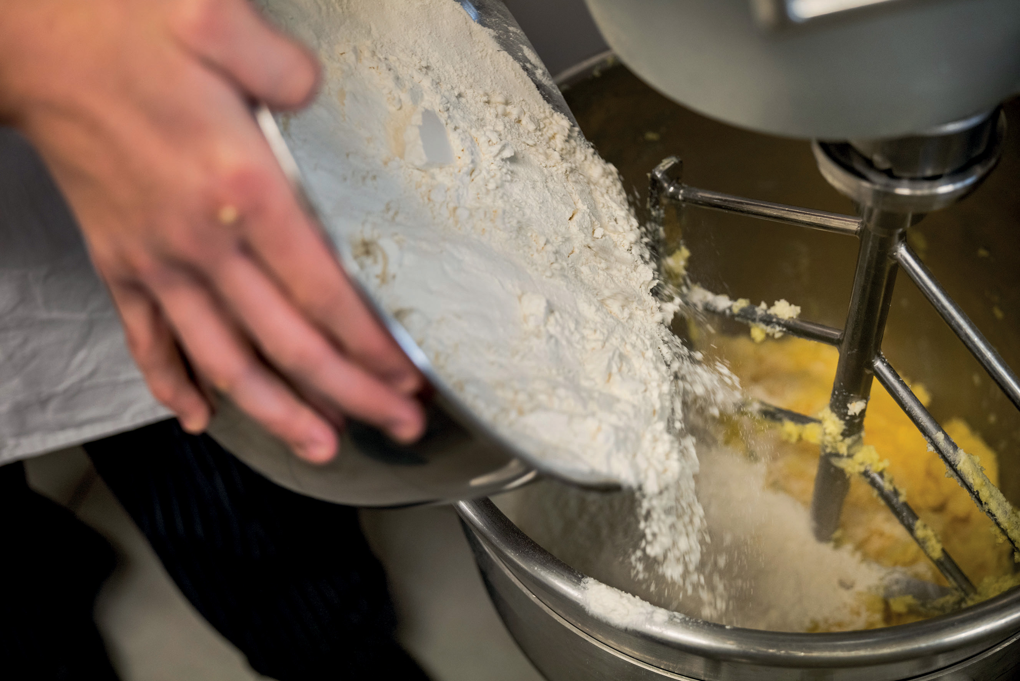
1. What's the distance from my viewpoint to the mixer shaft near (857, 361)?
About 74.1 centimeters
